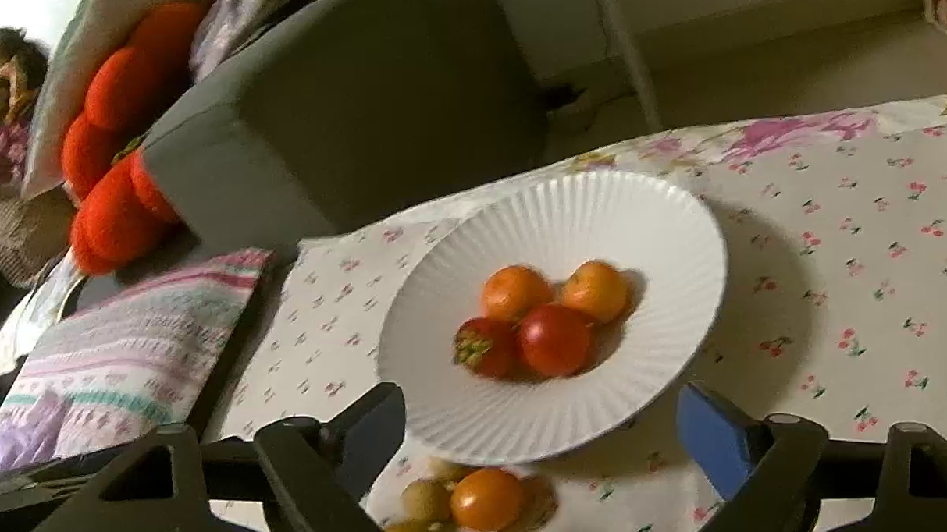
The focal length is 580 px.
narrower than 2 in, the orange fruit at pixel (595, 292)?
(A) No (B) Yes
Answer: (B) Yes
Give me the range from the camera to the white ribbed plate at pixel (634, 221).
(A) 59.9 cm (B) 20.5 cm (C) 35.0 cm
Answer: (C) 35.0 cm
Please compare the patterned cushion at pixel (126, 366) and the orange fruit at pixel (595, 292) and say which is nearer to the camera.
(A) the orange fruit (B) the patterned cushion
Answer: (A) the orange fruit
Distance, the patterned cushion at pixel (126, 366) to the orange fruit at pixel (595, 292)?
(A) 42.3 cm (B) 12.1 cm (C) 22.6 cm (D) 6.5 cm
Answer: (A) 42.3 cm
